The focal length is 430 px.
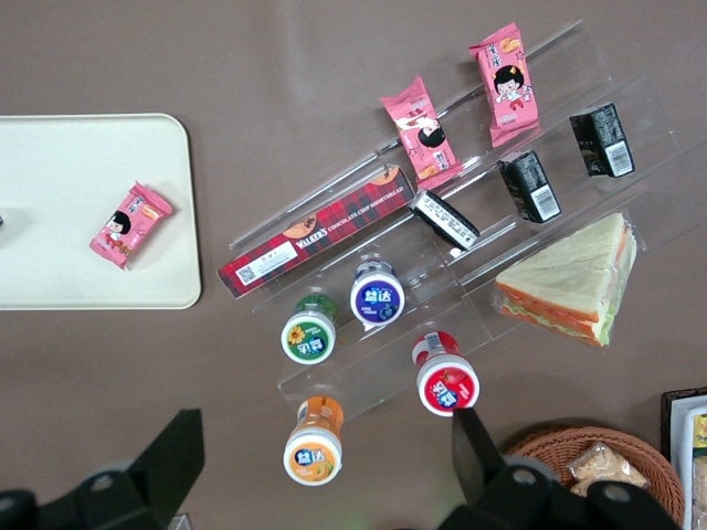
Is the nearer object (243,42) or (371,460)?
(243,42)

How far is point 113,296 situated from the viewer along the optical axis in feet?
1.997

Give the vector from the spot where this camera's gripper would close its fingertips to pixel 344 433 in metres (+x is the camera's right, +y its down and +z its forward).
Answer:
(-0.012, 0.203, 0.494)

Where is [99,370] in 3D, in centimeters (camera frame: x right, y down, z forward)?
(-38.9, 15.8, 63.5)

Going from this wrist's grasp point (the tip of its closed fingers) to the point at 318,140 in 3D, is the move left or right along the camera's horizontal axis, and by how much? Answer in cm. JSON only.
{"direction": "left", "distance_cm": 4.2}

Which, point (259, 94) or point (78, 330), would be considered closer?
point (259, 94)

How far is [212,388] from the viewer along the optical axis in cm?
63.8

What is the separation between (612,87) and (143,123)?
1.999 feet

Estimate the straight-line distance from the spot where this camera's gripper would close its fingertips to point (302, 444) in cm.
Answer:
26.9

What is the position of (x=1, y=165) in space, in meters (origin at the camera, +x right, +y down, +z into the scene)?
(-0.486, -0.137, 0.574)

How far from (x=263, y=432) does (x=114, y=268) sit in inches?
12.84

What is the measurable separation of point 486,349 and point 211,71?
53.4cm

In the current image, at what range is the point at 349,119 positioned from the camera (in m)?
0.554

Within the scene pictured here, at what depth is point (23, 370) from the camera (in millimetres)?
638

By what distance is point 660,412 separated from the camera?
632 mm

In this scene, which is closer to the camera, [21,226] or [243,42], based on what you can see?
[243,42]

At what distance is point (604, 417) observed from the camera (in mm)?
635

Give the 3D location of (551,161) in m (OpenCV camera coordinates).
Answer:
(0.251, -0.135, 0.549)

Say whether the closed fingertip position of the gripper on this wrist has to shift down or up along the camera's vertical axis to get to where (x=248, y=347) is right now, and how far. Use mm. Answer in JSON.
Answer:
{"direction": "down", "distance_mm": 66}

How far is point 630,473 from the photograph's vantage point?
60.4 centimetres

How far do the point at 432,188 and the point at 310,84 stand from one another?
0.679 ft

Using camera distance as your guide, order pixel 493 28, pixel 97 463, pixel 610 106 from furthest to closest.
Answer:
pixel 97 463 > pixel 493 28 > pixel 610 106

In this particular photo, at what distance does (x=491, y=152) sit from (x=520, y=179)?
131 mm

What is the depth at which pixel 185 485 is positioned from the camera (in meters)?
0.123

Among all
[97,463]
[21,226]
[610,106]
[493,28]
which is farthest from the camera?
[97,463]

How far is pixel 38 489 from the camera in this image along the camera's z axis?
2.238 ft

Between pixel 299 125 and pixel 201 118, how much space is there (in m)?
0.130
